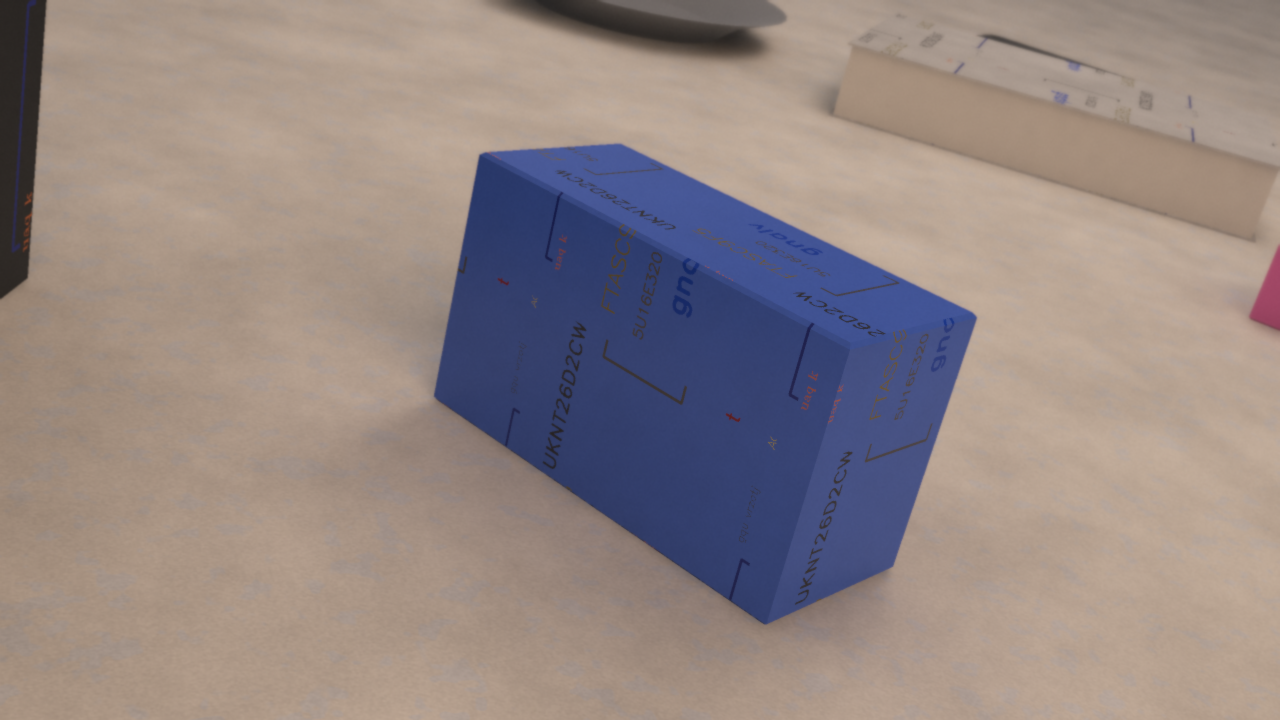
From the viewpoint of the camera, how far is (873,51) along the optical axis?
2.091 ft

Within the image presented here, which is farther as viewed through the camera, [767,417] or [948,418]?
[948,418]

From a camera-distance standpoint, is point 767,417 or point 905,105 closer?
point 767,417

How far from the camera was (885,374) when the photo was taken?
254 millimetres

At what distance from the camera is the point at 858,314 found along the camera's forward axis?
0.837ft

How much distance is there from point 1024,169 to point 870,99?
0.236ft

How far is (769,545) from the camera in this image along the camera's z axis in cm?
25.8

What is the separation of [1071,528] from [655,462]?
10.7cm

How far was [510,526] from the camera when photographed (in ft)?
0.90

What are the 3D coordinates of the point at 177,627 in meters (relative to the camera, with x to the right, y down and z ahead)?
(-0.070, 0.040, 0.225)

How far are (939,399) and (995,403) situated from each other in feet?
0.38

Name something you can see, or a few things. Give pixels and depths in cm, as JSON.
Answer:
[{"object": "book", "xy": [1062, 123], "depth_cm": 62.4}]

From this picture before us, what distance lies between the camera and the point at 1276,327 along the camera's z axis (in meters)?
0.50

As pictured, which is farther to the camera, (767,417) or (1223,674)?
(1223,674)

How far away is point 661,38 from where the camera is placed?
2.357 feet

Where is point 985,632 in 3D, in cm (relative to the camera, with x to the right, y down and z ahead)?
(6.4, 5.1, 27.8)

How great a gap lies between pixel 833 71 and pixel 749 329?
519 millimetres

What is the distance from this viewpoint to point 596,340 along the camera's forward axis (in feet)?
0.92
